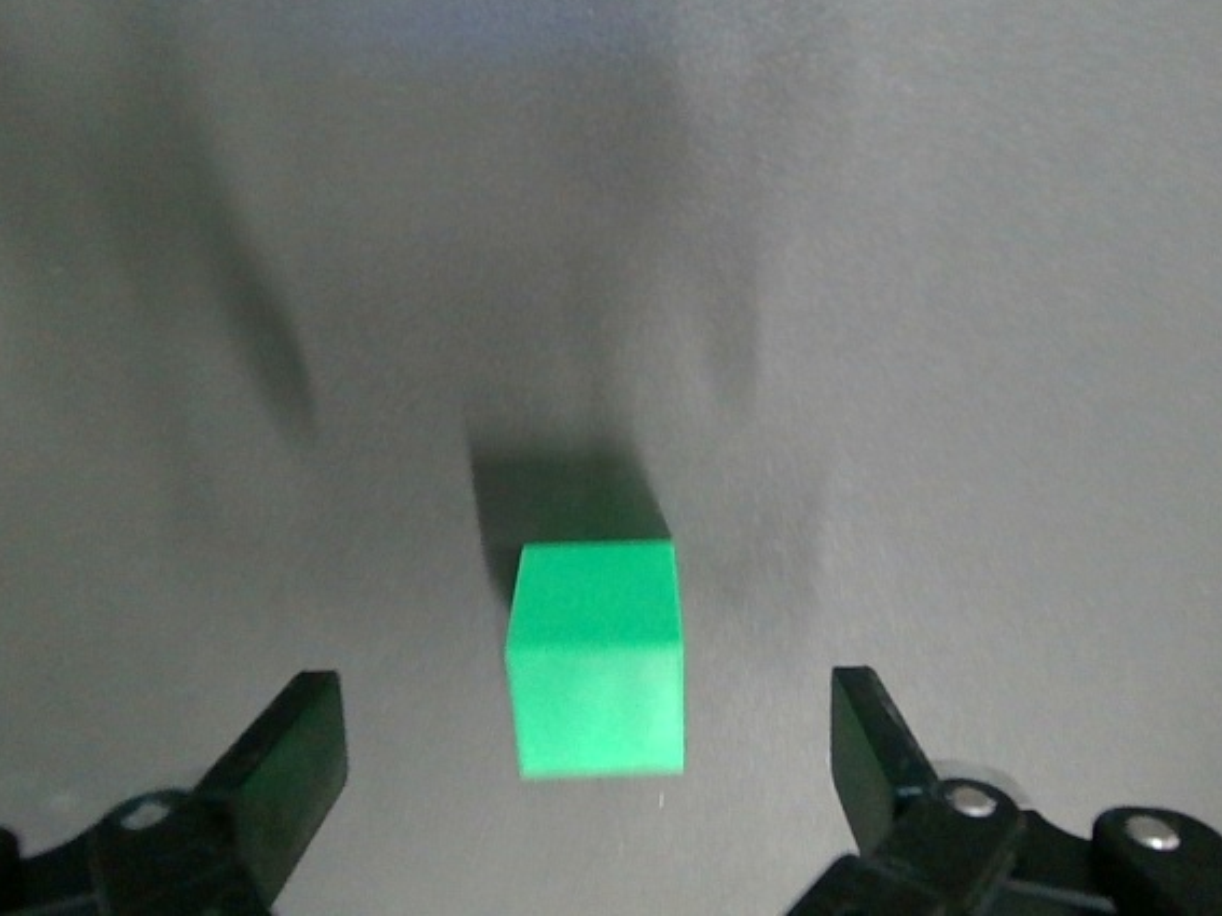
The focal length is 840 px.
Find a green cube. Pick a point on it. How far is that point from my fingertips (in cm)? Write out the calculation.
Where the fingertips would meet: at (590, 723), depth ≈ 16.4 cm
Green cube: at (595, 641), depth ≈ 16.5 cm
Ahead = object depth - fingertip depth = 16.5 - 16.4 = 0.1 cm
Right of the fingertips ≈ 0.1 cm
Down from the fingertips ≈ -1.6 cm
Total distance = √(ahead² + right² + down²) = √(0.1² + 0.1² + (-1.6)²) = 1.6 cm
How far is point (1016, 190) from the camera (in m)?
0.158
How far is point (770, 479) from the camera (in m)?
0.185
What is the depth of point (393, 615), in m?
0.198
